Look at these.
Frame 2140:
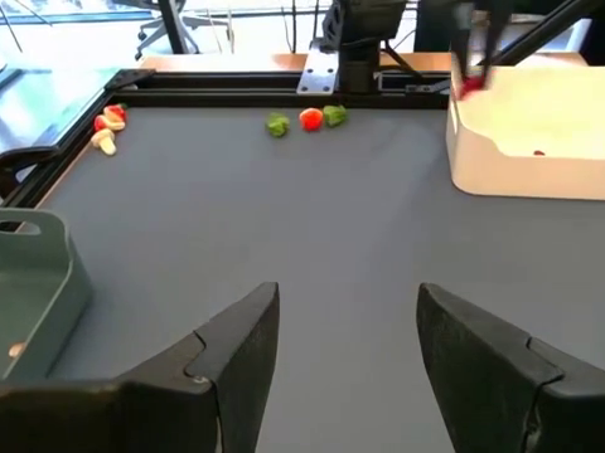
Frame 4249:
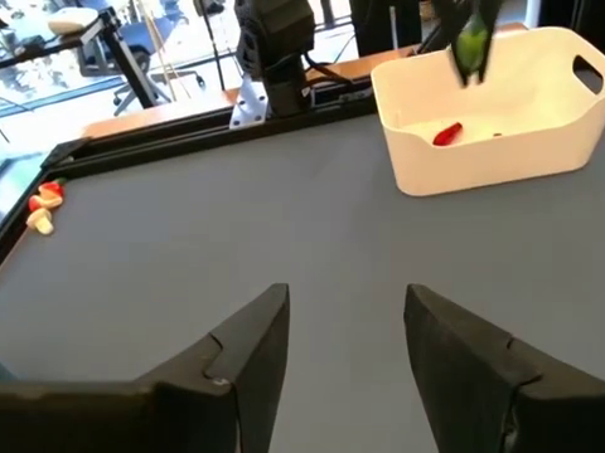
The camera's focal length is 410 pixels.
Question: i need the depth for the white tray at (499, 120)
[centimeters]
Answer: Approximately 43.5 cm.

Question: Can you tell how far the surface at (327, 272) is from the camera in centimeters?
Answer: Depth: 35.0 cm.

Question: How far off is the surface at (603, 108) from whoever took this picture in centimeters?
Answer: The camera is 31.6 cm from the surface at (603, 108).

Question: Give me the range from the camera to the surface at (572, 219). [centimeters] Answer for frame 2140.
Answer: Approximately 39.6 cm.

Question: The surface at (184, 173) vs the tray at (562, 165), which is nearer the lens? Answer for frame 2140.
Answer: The tray at (562, 165), it seems.

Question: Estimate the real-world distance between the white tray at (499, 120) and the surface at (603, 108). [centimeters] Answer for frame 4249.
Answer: Close to 12.4 cm.

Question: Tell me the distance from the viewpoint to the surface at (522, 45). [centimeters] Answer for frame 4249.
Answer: 40.0 cm.

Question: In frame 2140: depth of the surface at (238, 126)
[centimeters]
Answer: Estimated at 55.2 cm.

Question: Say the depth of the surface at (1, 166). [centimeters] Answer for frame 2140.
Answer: It's about 48.3 cm away.

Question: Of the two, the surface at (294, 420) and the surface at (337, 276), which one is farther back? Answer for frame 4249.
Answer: The more distant is the surface at (337, 276).

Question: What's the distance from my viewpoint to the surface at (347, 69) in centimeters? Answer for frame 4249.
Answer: Approximately 59.2 cm.

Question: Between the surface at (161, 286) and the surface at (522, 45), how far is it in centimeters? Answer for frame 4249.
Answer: roughly 42.5 cm

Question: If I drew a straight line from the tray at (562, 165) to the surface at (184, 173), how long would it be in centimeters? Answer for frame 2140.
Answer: Roughly 40.5 cm.

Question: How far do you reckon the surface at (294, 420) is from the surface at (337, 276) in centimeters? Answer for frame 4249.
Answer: About 12.0 cm apart.

